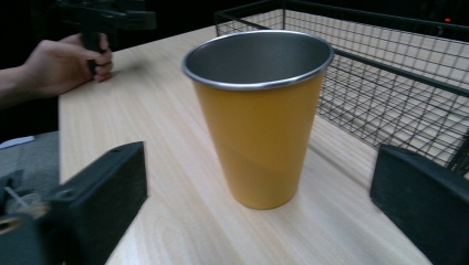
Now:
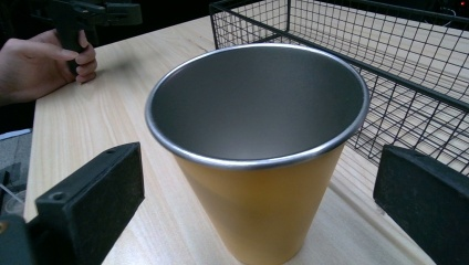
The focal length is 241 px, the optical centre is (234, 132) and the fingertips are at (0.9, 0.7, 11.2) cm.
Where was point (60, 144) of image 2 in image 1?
[85, 129]
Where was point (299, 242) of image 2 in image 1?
[293, 187]
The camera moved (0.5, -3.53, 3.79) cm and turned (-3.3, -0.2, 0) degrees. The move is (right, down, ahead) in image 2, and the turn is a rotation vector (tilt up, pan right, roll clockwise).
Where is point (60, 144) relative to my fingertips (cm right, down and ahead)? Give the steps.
In image 1: (85, 129)
Lens distortion: small
Without the rotation = (85, 129) rotated by (3.3, 0.2, 0) degrees = (86, 115)
Disparity in y = 115 - 144 = -29 px
Pixels from centre = 115 - 132 = -17 px
Depth = (focal length * move down - pixels from centre * move ahead) / disparity = (241 * (-3.53) - (-17) * 3.79) / (-29) = (-850.73 - (-64.43)) / (-29) = -786.3 / (-29) = 27.1 cm
Right of the camera = (x - centre x) * depth / focal length = (60 - 234) * 27.1 / 241 = -19.6 cm
Down from the camera = (y - centre y) * depth / focal length = (144 - 132) * 27.1 / 241 = 1.3 cm
From the fingertips = (right, down, depth) - fingertips = (-19.6, 1.3, 27.1) - (0.9, 0.7, 11.2) = (-20.5, 0.6, 15.9) cm
Is that point where the fingertips would close? no
